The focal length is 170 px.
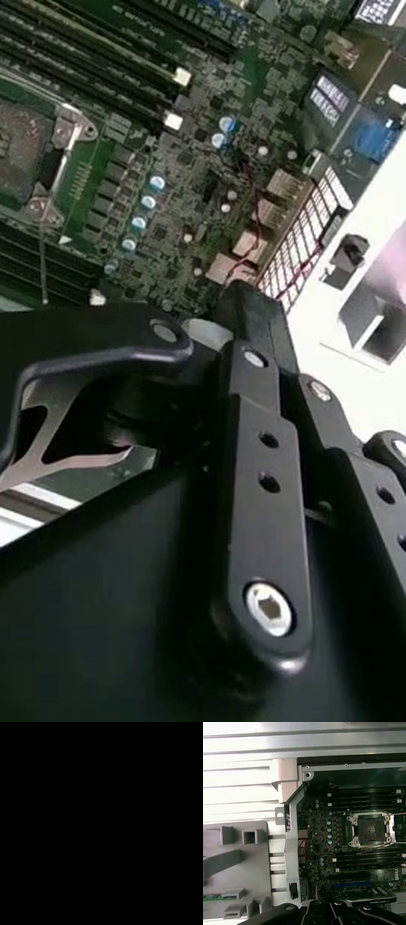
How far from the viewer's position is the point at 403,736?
0.379m

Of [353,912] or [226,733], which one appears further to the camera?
[226,733]

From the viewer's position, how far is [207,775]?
0.395m

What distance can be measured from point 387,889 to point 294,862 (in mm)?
218

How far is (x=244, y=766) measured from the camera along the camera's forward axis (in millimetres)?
392

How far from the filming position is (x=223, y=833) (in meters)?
0.347

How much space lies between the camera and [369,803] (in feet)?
1.167

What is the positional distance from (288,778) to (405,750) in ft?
1.065

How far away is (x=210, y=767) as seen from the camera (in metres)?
0.396

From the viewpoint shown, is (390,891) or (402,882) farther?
(402,882)

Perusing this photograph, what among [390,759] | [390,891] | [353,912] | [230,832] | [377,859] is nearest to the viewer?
[353,912]

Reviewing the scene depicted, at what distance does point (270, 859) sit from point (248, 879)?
0.064m

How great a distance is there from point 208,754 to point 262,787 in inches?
5.82

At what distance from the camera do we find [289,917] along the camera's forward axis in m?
0.096

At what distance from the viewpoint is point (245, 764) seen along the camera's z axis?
39.3cm

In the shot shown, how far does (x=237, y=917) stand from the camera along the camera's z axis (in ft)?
1.150

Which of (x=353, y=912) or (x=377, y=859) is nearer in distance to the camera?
(x=353, y=912)

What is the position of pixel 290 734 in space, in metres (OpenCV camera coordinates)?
(-0.033, -0.207, 0.391)

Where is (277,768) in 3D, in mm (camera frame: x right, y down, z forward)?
(-34, -70, 216)

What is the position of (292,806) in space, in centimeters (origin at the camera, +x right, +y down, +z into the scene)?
(-1.5, -2.3, 22.8)

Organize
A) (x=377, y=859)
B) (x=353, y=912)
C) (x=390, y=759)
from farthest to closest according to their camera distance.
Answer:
1. (x=377, y=859)
2. (x=390, y=759)
3. (x=353, y=912)

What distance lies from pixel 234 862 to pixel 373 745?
0.406m

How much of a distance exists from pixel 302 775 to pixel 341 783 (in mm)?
121
